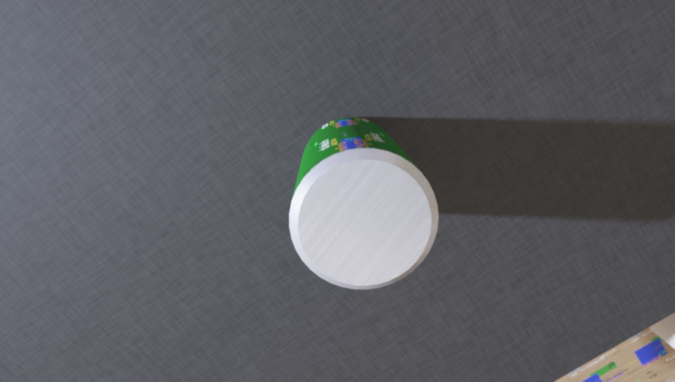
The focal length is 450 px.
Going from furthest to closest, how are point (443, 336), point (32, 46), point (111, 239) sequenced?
point (443, 336) > point (111, 239) > point (32, 46)

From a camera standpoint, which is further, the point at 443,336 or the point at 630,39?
the point at 443,336

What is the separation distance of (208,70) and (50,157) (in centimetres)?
12.5

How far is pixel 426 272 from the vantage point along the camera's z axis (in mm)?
338

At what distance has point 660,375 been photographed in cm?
111.6

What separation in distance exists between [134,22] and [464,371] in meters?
0.35

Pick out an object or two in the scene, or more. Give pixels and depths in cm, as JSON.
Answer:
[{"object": "can", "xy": [360, 207], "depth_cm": 19.4}]

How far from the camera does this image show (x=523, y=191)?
32.2cm

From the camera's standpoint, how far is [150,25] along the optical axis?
0.29m

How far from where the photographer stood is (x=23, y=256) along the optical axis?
0.33m

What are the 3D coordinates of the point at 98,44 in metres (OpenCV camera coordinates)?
(-0.152, -0.093, 0.289)

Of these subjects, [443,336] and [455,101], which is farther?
[443,336]

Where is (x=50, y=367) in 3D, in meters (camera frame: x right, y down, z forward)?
(-0.222, 0.136, 0.352)

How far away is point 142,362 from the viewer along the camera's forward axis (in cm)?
35.2

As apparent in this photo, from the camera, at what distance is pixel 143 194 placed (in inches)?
12.45

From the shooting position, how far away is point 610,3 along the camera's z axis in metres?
0.29

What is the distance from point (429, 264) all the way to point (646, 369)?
110.4 centimetres

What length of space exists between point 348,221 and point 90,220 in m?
0.22
